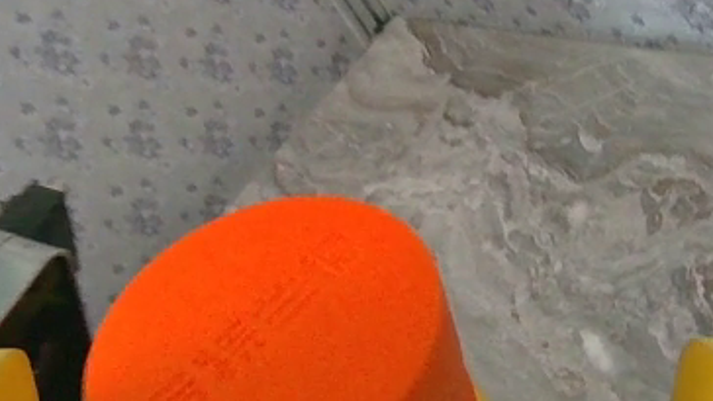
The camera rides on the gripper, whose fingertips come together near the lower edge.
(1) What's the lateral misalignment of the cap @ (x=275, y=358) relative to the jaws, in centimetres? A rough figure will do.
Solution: 1 cm to the left
